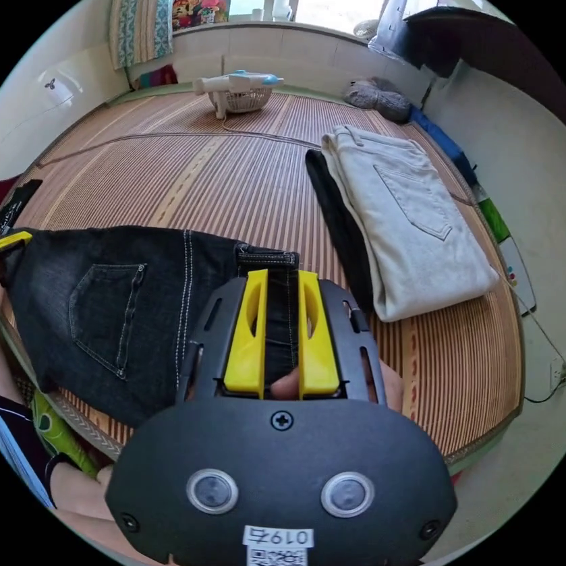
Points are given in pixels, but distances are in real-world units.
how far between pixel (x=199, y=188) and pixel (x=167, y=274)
27.1 cm
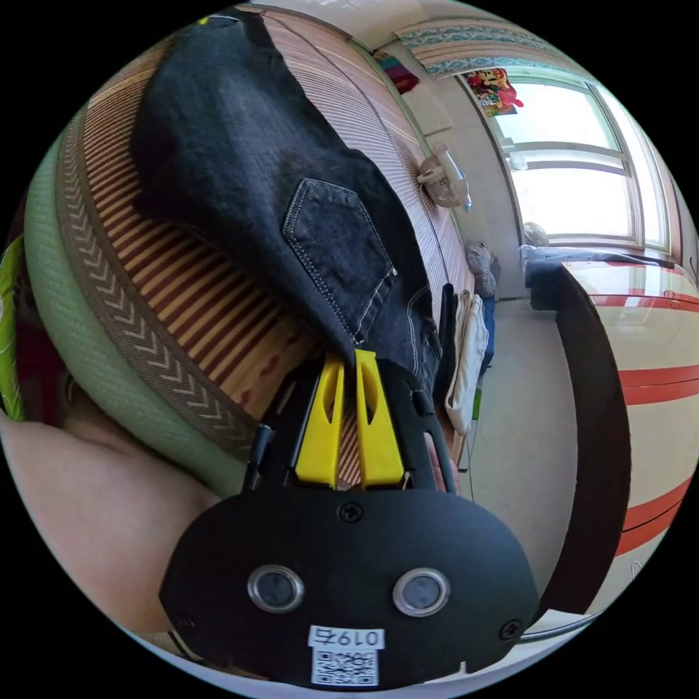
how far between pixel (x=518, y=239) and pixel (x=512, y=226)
16.0 cm
